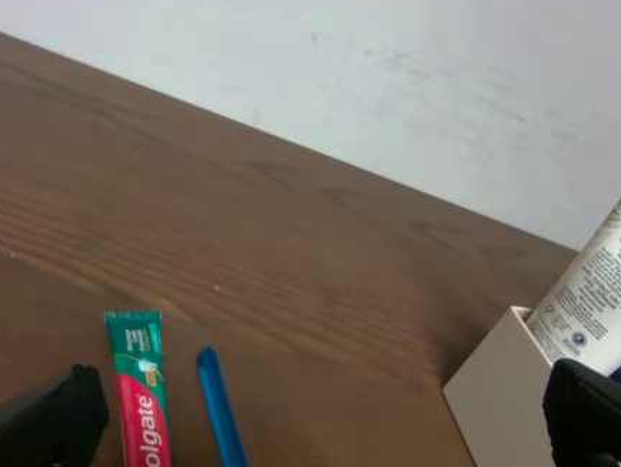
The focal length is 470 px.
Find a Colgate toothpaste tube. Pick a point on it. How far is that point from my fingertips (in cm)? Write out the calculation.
Where the fingertips would meet: at (309, 386), depth ≈ 9.5 cm
Colgate toothpaste tube: at (133, 327), depth ≈ 28.3 cm
Ahead = object depth - fingertip depth = 28.3 - 9.5 = 18.8 cm
Right of the fingertips ≈ -11.0 cm
Down from the fingertips ≈ 3.0 cm
Straight-line distance = sqrt(ahead^2 + right^2 + down^2) = sqrt(18.8^2 + (-11.0)^2 + 3.0^2) = 22.0 cm
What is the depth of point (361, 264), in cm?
44.8
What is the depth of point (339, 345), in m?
0.35
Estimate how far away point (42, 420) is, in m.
0.07
